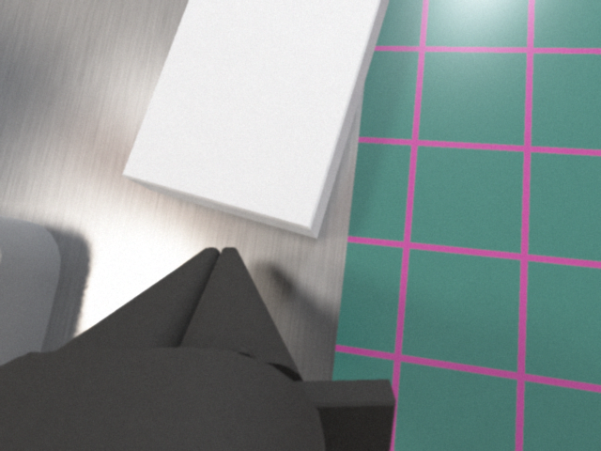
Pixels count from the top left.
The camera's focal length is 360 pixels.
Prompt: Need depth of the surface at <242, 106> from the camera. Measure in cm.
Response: Somewhere near 13.9 centimetres.

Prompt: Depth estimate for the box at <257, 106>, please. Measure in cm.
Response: Looks like 13.8 centimetres.

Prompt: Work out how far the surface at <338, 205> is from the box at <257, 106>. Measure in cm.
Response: Roughly 5.1 centimetres in a straight line.

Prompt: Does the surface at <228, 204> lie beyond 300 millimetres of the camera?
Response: no

